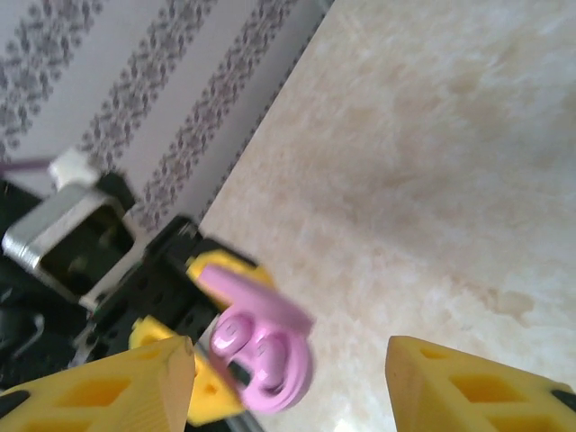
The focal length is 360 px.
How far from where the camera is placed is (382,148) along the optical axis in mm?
488

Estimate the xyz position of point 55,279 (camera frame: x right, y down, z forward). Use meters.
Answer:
(-0.102, 0.026, 0.154)

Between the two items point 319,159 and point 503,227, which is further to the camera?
point 319,159

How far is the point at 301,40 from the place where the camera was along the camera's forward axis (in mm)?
766

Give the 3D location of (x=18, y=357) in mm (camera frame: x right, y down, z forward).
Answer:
(-138, 71, 180)

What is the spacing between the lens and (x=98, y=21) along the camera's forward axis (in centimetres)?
53.9

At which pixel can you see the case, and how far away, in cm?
(261,346), 15.4 cm

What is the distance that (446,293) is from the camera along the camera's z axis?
14.39 inches

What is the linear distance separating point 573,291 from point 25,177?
0.715m

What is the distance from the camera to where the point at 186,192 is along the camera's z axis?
73.0 centimetres

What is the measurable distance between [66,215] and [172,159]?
22.22 inches

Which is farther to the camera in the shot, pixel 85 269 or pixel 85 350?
pixel 85 350

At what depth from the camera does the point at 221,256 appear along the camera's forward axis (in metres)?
0.201

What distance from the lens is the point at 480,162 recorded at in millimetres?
396

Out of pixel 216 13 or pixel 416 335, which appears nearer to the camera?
pixel 416 335

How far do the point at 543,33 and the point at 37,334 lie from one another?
556mm

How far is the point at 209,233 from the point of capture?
663 millimetres

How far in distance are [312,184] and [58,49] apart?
42.9 cm
